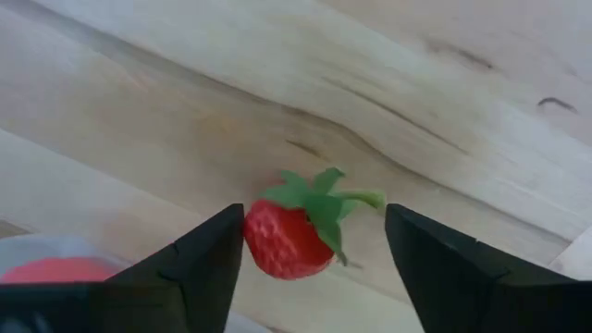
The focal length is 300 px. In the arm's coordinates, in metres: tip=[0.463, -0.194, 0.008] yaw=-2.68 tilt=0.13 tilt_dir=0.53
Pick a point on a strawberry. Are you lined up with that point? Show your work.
Strawberry: at (289, 240)
Spot straight below the gripper: (324, 217)
Error right in the image ≈ -0.010 m
Error up in the image ≈ 0.002 m
Image right, in the arm's axes = (cos(yaw), sin(yaw)) = (cos(-2.68), sin(-2.68)) = (-0.895, -0.445)
Image up, in the arm's axes = (-sin(yaw), cos(yaw)) = (0.445, -0.895)
Move = error right × image right + error up × image up = -0.010 × (-0.895, -0.445) + 0.002 × (0.445, -0.895) = (0.010, 0.003) m
Target = tip + move = (0.463, -0.194) + (0.010, 0.003) = (0.473, -0.191) m
Distance to move = √(0.010² + 0.003²) = 0.010 m
Lined up (within 0.02 m)? 0.010 < 0.02, so yes
